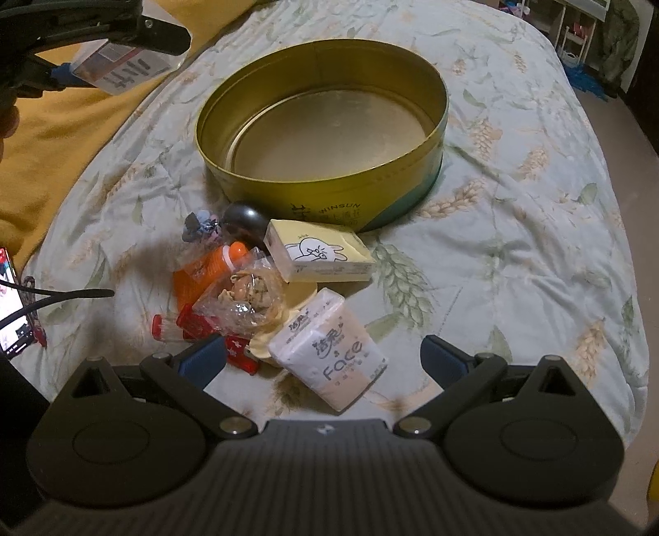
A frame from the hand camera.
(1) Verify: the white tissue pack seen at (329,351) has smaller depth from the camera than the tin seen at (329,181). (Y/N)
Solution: Y
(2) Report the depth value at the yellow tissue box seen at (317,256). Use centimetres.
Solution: I'd estimate 21.5 cm.
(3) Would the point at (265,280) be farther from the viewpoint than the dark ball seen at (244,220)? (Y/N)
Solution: N
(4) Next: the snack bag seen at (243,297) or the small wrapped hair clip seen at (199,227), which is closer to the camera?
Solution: Closer: the snack bag
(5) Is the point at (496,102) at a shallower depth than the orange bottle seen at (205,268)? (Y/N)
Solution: N
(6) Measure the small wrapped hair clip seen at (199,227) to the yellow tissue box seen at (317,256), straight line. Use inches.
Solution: approx 5.3 in
